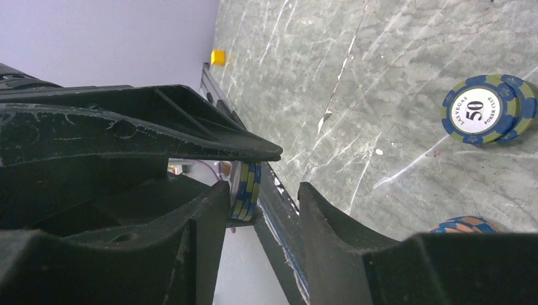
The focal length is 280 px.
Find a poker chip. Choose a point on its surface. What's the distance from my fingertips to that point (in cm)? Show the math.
Where the fingertips would meet: at (263, 185), depth ≈ 14.9 cm
Poker chip: at (479, 110), depth ≈ 16.0 cm
Ahead = object depth - fingertip depth = 16.0 - 14.9 = 1.1 cm
Right of the fingertips ≈ 12.6 cm
Down from the fingertips ≈ -4.2 cm
Total distance = sqrt(ahead^2 + right^2 + down^2) = sqrt(1.1^2 + 12.6^2 + (-4.2)^2) = 13.3 cm
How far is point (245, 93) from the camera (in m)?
0.51
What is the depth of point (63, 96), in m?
0.11
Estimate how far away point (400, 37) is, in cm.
22.1
